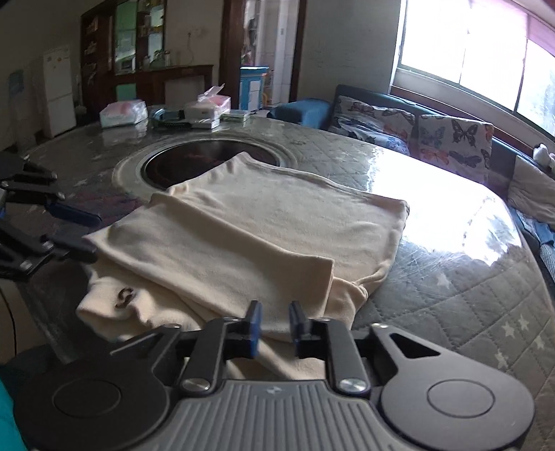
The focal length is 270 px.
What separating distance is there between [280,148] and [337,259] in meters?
0.326

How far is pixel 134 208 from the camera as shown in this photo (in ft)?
0.996

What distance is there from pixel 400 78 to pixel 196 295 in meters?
2.833

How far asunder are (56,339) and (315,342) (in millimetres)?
209

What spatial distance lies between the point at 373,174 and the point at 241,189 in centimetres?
25.0

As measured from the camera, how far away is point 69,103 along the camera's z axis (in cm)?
287.6

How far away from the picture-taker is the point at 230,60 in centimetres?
231.3

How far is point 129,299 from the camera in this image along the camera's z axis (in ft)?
0.589

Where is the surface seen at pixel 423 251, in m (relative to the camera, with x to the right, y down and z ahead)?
(0.176, 0.029, 0.286)

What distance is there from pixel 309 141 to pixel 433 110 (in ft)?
6.046

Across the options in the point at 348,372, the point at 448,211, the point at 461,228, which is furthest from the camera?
the point at 448,211

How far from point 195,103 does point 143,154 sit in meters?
0.247

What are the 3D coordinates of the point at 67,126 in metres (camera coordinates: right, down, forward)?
(-3.317, -1.659, 3.037)

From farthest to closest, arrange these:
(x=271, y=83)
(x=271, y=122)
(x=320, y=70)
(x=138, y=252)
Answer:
1. (x=271, y=83)
2. (x=320, y=70)
3. (x=271, y=122)
4. (x=138, y=252)

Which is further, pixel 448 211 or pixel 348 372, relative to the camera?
pixel 448 211

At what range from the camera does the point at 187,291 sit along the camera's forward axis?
0.196 meters

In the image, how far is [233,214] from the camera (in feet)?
0.998

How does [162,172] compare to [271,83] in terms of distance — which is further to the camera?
[271,83]

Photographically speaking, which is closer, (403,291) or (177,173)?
(403,291)

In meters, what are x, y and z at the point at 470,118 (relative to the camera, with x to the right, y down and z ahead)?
(1.777, -1.029, 1.842)

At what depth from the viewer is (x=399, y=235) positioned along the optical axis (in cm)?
29.1

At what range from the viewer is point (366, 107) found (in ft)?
5.842

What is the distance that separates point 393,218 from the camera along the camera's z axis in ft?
1.074
